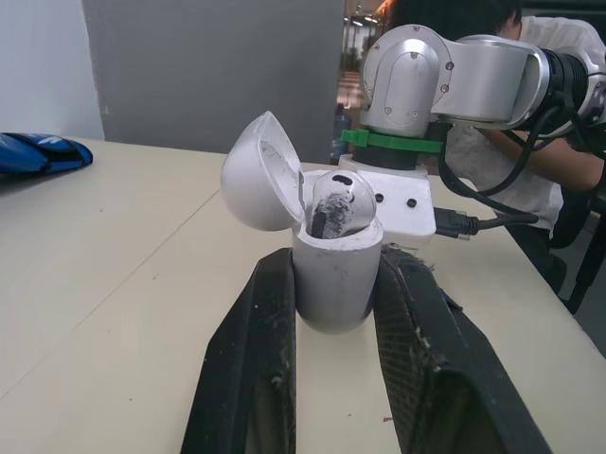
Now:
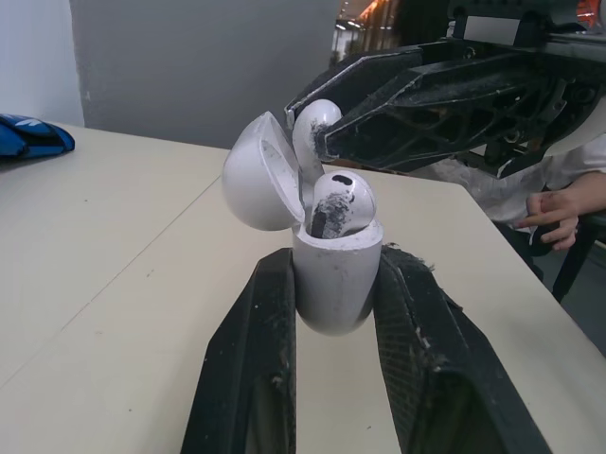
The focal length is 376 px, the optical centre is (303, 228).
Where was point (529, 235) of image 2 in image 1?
[548, 229]
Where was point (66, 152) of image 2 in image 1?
[85, 166]
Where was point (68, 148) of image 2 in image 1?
[87, 161]
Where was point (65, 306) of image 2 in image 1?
[76, 312]
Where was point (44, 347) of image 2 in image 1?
[55, 350]
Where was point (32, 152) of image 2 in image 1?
[53, 168]
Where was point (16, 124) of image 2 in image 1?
[39, 142]
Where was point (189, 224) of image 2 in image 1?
[195, 231]
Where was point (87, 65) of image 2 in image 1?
[105, 81]
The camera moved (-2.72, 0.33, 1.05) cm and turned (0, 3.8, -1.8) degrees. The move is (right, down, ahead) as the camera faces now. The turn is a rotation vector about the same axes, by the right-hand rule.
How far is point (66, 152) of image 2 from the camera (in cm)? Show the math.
Same point in image 1: (85, 166)
Lens distortion: small
With the camera's turn undone = (85, 166) rotated by (0, -3.8, 1.8) degrees = (52, 156)
Parallax in x = 52 − 66 = -14 px
Pixels from centre = 52 − 303 = -251 px
Depth = (focal length × move right − pixels from centre × move ahead) / parallax = (376 × (-2.72) − (-251) × 1.05) / (-14) = (-1022.72 − (-263.55)) / (-14) = -759.17 / (-14) = 54.2 cm
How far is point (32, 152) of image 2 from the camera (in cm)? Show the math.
Same point in image 1: (53, 168)
Lens distortion: small
With the camera's turn undone = (53, 168) rotated by (0, -3.8, 1.8) degrees = (17, 156)
Parallax in x = 17 − 32 = -15 px
Pixels from centre = 17 − 303 = -286 px
Depth = (focal length × move right − pixels from centre × move ahead) / parallax = (376 × (-2.72) − (-286) × 1.05) / (-15) = (-1022.72 − (-300.3)) / (-15) = -722.42 / (-15) = 48.2 cm
